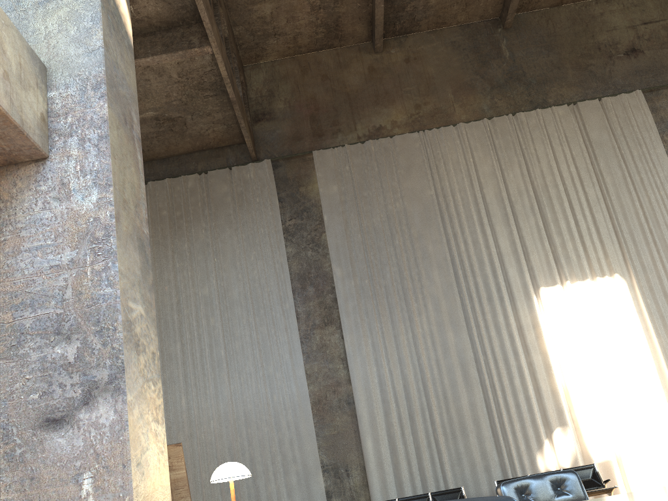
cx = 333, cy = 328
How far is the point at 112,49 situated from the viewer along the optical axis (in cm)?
406

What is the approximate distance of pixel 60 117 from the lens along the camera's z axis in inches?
147

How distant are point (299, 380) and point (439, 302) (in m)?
3.34

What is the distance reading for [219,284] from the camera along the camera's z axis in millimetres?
12490

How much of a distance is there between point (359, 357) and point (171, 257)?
15.5 feet

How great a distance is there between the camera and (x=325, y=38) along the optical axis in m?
13.9

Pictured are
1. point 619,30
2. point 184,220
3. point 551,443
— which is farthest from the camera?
point 619,30

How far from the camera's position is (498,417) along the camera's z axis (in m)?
11.3

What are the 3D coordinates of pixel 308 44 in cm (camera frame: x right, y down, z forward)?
(-63, -690, 1393)

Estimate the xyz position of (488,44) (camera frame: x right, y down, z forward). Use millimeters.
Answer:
(3773, -6916, 13961)

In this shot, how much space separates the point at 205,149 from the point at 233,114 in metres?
1.36

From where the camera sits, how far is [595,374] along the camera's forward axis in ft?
37.2

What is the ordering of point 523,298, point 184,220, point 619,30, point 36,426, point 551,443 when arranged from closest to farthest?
point 36,426 → point 551,443 → point 523,298 → point 184,220 → point 619,30

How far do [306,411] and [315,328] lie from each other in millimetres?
1806

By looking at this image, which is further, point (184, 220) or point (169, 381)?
point (184, 220)

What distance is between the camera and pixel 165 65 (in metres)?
10.9

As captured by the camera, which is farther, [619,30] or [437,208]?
[619,30]

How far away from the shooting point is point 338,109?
13.7 metres

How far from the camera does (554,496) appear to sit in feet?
13.3

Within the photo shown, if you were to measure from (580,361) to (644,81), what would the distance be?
23.2 feet

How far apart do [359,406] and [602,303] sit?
5.44m

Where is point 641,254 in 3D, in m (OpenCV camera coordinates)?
(6.45, -1.54, 12.02)

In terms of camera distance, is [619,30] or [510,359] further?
[619,30]
